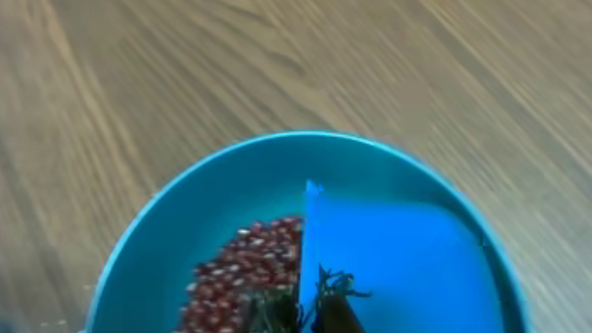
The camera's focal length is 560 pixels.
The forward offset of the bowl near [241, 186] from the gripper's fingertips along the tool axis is 14.8 centimeters.
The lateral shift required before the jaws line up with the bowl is 3.5 centimeters to the left.
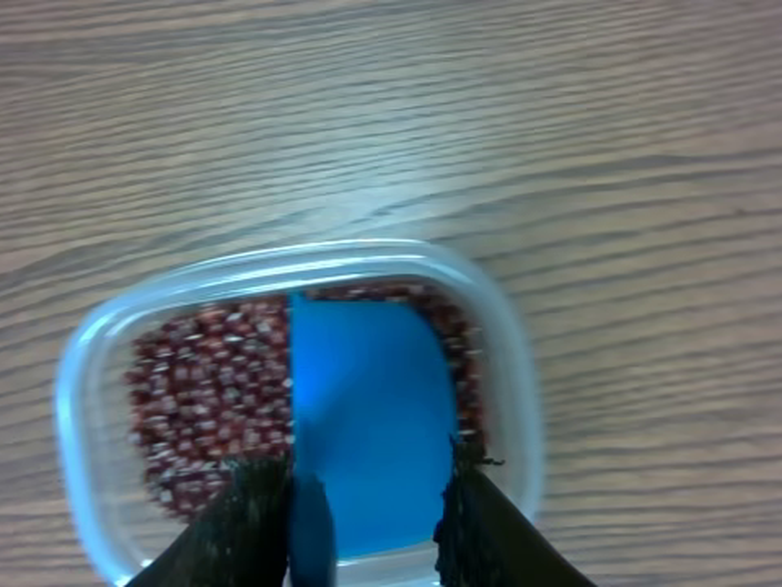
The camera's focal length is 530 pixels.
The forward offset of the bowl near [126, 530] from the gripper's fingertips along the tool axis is 6.3 centimeters.
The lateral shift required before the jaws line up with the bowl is 8.9 centimeters to the left.
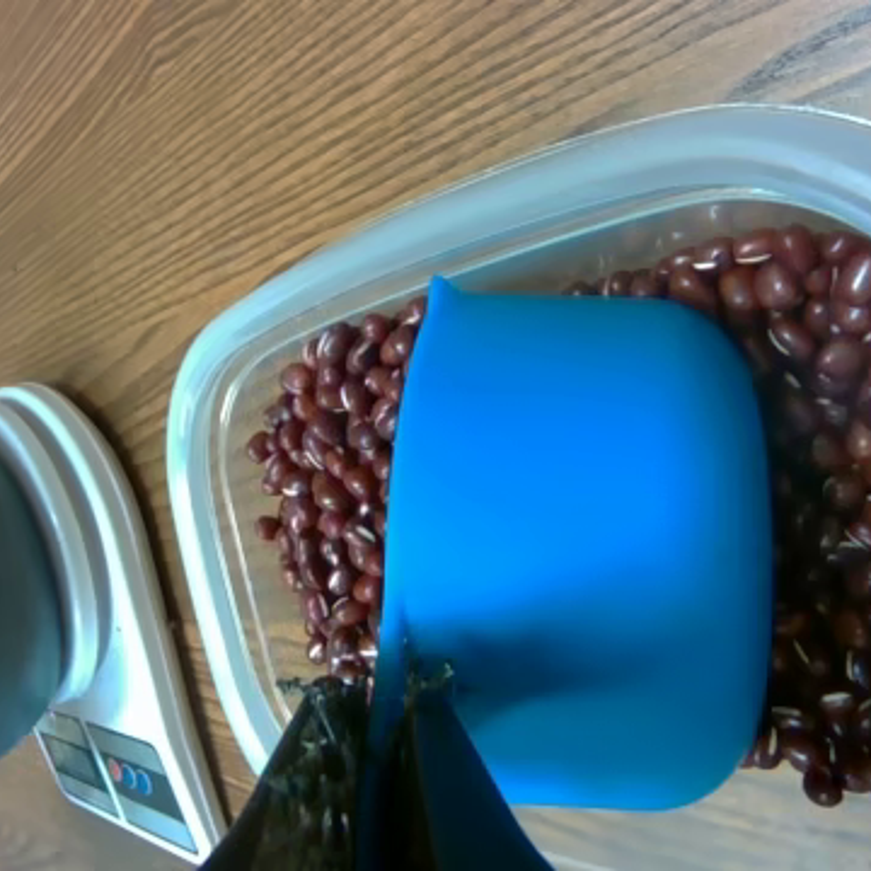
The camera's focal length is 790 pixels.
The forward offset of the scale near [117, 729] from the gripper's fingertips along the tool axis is 18.9 centimeters.
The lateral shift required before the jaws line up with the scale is 12.6 centimeters to the left.
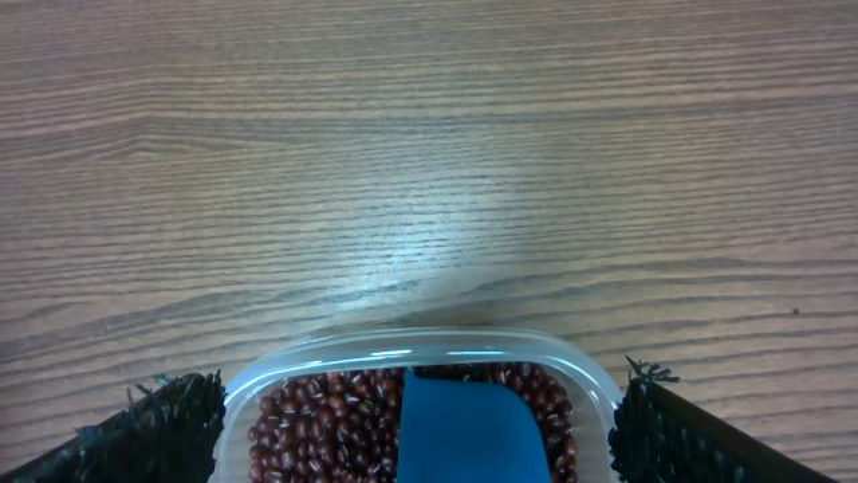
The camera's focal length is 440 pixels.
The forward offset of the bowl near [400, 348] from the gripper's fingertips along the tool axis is 5.1 centimeters.
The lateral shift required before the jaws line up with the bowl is 0.9 centimeters to the left.
